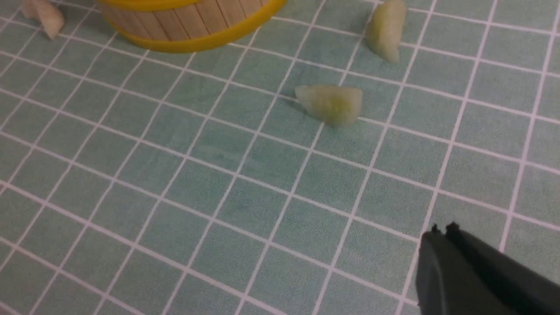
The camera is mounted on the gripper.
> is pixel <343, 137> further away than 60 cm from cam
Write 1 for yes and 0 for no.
0
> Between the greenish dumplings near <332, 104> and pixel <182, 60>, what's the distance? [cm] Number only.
16.5
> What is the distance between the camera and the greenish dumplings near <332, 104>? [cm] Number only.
30.2
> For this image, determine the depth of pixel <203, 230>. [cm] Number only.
30.2
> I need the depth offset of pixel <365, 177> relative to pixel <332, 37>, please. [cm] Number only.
-6.3
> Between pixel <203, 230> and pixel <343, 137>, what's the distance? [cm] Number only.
13.0
